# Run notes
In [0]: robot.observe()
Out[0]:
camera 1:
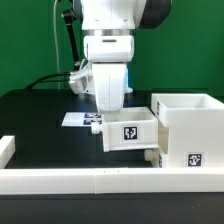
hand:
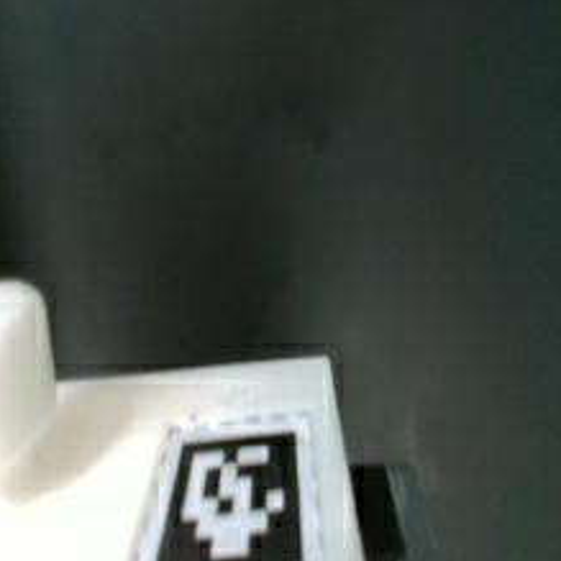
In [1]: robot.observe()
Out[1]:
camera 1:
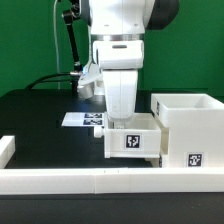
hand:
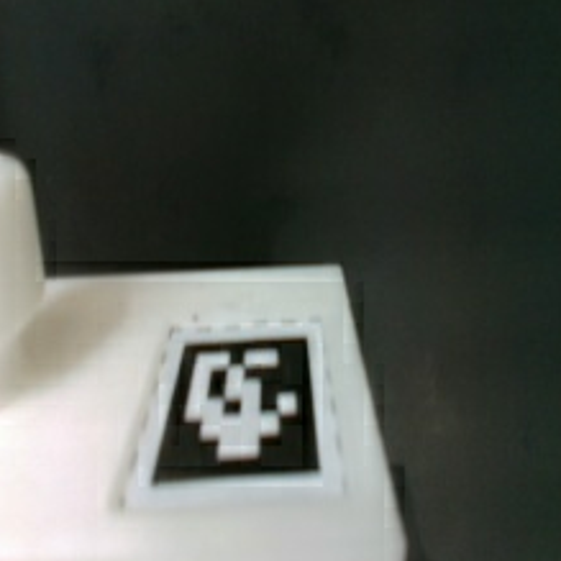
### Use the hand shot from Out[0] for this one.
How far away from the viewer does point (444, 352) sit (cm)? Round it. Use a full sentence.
Point (444, 352) appears at a camera distance of 14 centimeters.

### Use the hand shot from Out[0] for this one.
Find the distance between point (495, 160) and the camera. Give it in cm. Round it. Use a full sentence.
Point (495, 160) is at a depth of 13 centimeters.

